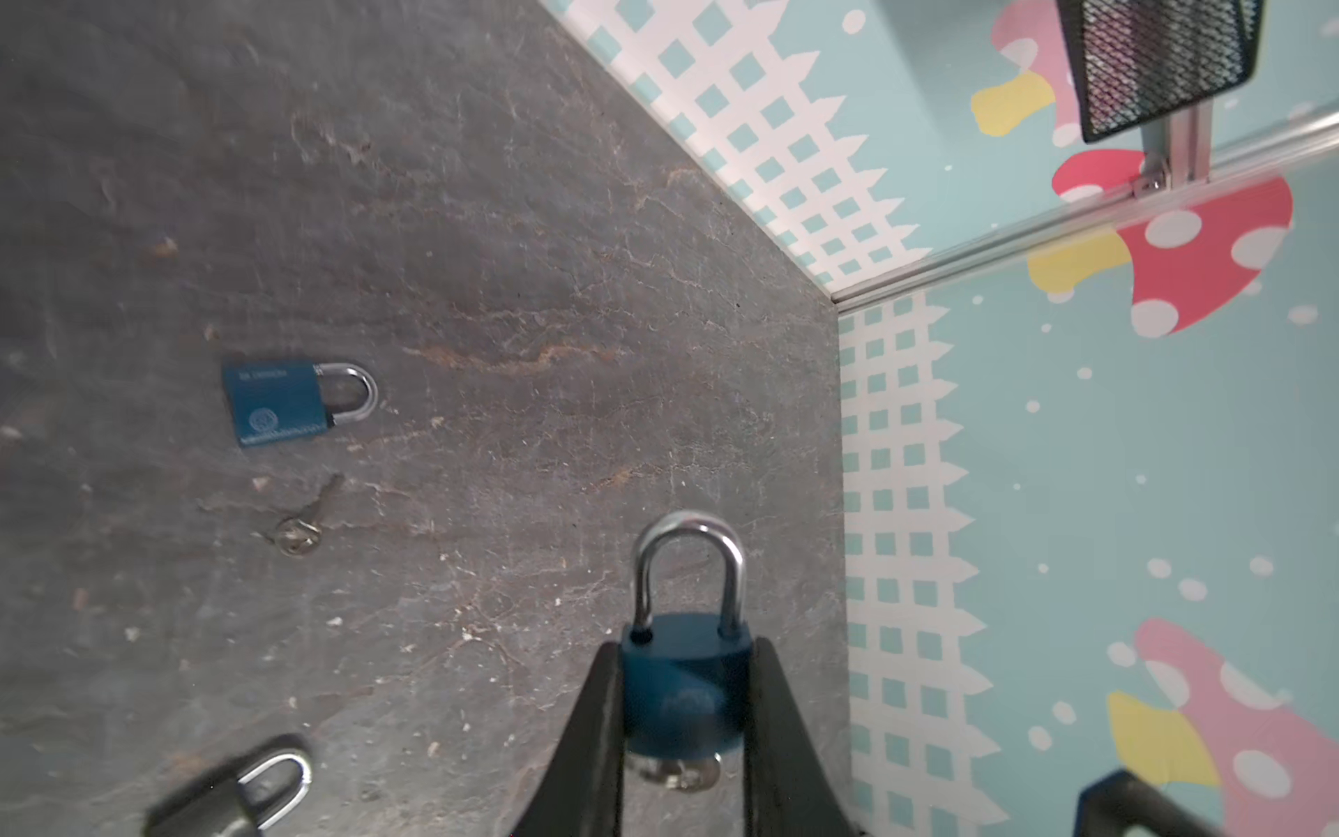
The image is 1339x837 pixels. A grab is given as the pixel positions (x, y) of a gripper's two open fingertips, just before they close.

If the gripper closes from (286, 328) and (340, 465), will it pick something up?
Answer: Yes

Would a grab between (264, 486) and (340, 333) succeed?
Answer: Yes

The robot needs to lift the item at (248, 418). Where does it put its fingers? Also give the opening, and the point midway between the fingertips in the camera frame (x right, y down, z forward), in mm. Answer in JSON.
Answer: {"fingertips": [[294, 345], [322, 456]], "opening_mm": 57, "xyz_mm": [-197, -2, 248]}

